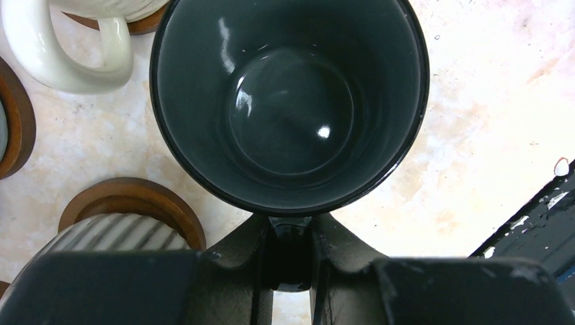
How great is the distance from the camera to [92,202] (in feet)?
0.674

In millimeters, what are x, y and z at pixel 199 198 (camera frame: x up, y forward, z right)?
(-27, 219, -70)

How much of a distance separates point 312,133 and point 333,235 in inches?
2.11

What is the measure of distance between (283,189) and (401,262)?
76mm

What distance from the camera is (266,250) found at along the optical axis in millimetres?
96

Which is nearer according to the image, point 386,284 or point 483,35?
point 386,284

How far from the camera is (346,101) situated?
13.1 cm

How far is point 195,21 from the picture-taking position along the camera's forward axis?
4.01 inches

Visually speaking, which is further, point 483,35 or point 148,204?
point 148,204

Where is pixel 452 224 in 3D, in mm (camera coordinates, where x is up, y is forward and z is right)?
(-47, 221, 122)

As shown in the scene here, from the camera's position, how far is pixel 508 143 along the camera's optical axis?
0.202 meters

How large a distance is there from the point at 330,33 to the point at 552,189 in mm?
210

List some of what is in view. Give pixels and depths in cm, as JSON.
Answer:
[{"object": "coaster", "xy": [132, 198], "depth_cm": 20.7}, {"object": "ribbed grey cup", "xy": [102, 233], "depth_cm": 16.6}]

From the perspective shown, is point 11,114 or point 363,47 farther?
point 11,114

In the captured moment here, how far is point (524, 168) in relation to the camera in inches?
8.14

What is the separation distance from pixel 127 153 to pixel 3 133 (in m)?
0.073

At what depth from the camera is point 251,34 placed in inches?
4.69

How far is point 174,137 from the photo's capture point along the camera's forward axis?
96 millimetres
